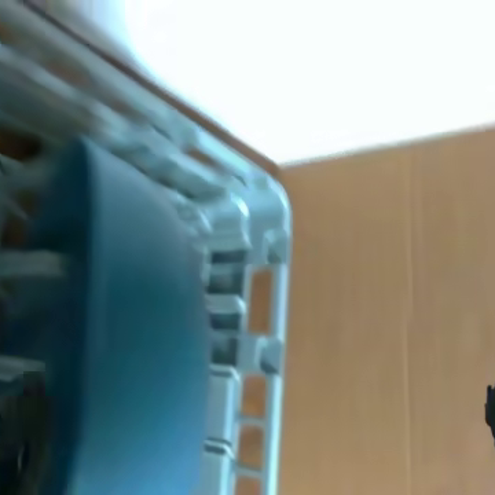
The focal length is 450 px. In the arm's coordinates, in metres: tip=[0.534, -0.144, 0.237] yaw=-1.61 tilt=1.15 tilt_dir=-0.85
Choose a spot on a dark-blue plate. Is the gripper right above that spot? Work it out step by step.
Dark-blue plate: at (129, 316)
Spot straight below the gripper: (132, 399)
Error right in the picture ~ -0.002 m
Error up in the picture ~ 0.021 m
Picture right, in the arm's axes = (cos(yaw), sin(yaw)) = (cos(-1.61), sin(-1.61)) = (-0.039, -0.999)
Picture up, in the arm's axes = (-sin(yaw), cos(yaw)) = (0.999, -0.039)
Move = error right * picture right + error up * picture up = -0.002 * (-0.039, -0.999) + 0.021 * (0.999, -0.039) = (0.021, 0.001) m
New position = tip + move = (0.534, -0.144) + (0.021, 0.001) = (0.555, -0.143) m
Distance to move = sqrt(0.021**2 + 0.001**2) = 0.021 m
Lined up (within 0.02 m)? 0.021 >= 0.02, so no
